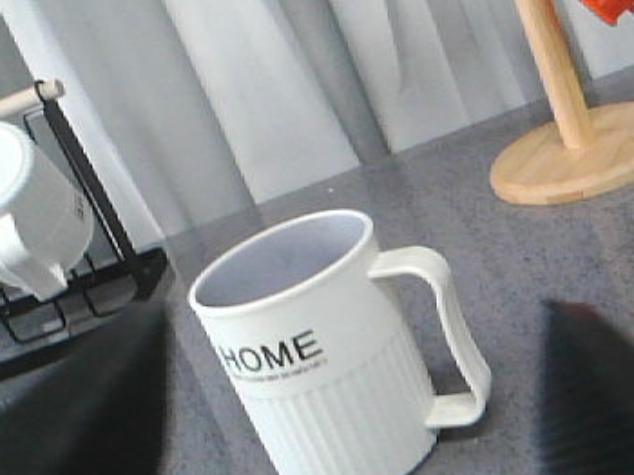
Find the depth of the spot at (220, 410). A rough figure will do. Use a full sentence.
The distance from the camera to the spot at (220, 410) is 49 cm.

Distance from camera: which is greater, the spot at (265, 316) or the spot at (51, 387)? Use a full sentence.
Of the spot at (265, 316) and the spot at (51, 387), the one with the larger depth is the spot at (265, 316).

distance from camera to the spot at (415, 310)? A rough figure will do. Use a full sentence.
The z-distance from the camera to the spot at (415, 310) is 50 cm.

